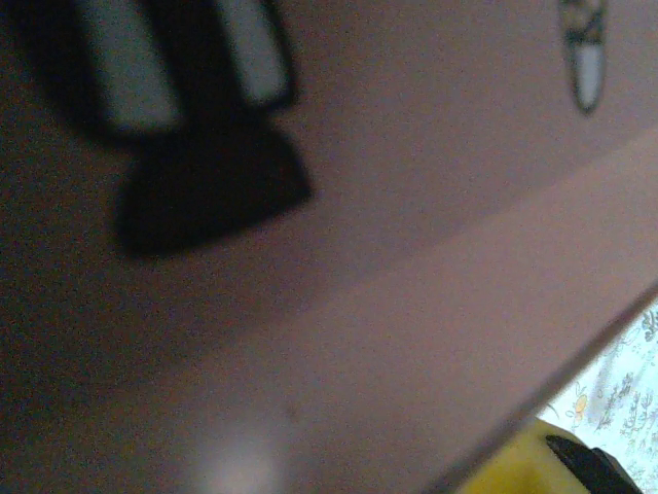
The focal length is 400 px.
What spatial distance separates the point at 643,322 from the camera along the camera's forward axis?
0.879 ft

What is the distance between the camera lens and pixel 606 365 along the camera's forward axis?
244 millimetres
